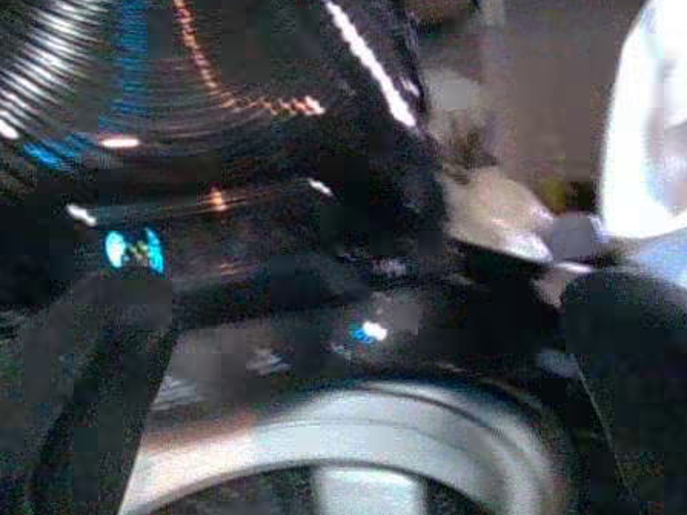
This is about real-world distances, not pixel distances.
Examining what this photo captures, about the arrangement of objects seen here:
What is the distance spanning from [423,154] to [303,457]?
287 millimetres

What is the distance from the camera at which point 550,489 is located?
1.498 feet

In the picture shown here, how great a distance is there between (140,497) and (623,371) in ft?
1.704

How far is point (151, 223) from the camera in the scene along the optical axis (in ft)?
1.461

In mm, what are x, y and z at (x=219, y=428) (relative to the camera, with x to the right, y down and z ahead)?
(-101, 138, 511)

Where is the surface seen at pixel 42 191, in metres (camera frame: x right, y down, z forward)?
(-0.203, -0.045, 0.414)

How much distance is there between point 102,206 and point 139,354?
1.243 feet

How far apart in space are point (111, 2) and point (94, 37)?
2.9 cm

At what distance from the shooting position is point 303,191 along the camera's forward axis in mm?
475

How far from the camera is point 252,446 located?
0.544 meters

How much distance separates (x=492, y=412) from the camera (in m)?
0.485

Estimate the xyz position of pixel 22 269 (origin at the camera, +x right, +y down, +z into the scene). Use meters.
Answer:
(-0.220, 0.008, 0.422)

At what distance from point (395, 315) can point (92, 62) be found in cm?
29.1

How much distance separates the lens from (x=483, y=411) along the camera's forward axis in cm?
49.1

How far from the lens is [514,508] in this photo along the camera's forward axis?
0.481m

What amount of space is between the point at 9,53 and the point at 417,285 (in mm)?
338

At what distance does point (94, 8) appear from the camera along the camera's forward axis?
1.402 feet

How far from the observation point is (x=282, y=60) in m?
0.470
